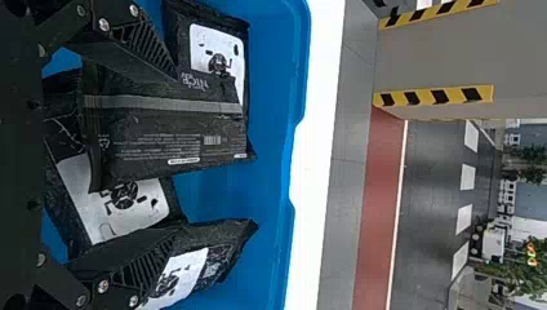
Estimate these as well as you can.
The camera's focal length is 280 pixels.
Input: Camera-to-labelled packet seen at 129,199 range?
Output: 19.6 centimeters
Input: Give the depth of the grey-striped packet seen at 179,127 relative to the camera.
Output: 21.1 centimeters
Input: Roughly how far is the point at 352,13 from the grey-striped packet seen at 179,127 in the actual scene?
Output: 208.3 centimeters
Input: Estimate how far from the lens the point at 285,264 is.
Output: 26.9 centimeters
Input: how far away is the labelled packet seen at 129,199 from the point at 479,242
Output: 812.4 centimeters
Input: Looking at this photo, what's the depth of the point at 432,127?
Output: 366.9 centimeters
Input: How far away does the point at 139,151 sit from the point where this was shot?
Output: 18.6 centimeters
